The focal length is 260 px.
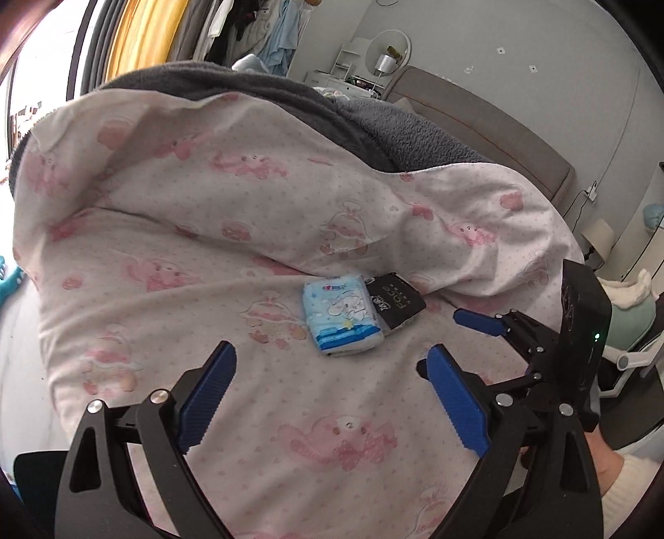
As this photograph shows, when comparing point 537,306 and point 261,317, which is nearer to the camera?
point 261,317

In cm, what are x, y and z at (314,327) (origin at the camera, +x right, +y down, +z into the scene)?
(-1.2, 4.2, 20.1)

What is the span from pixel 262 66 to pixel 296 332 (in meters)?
0.656

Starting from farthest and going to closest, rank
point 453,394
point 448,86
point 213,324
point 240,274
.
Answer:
point 448,86, point 240,274, point 213,324, point 453,394

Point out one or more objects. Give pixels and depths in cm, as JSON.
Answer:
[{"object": "black pack", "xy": [396, 301], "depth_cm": 24.6}, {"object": "blue pack", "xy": [342, 319], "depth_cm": 20.4}]

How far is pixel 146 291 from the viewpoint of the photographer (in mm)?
163

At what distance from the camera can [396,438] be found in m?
0.153

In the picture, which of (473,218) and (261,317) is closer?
(261,317)

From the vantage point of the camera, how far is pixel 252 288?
0.690ft

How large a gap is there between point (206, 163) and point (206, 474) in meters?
0.253

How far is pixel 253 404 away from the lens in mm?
141

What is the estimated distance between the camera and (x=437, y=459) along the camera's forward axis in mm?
145

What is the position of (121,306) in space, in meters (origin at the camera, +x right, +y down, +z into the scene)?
(-0.154, 0.024, 0.142)

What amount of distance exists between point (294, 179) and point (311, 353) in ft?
0.519

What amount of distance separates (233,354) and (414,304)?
19.6 centimetres

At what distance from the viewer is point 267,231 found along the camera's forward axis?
23.2 cm

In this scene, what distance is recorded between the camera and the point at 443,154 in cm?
28.2

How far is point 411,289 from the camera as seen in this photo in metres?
0.272
